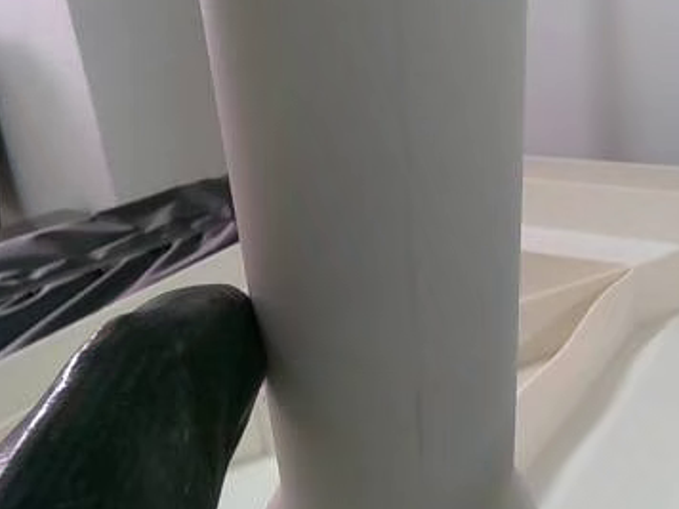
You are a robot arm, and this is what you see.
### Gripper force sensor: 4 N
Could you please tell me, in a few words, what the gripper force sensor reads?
It reads 4 N.

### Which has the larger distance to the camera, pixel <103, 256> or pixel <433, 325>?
pixel <103, 256>

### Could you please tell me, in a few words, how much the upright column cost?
Sorry, the photo can't show that.

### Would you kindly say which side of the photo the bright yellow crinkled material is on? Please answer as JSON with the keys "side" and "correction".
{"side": "left", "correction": "The crinkled material is black, not bright yellow."}

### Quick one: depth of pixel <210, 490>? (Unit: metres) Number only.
0.082

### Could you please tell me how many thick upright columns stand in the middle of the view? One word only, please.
One

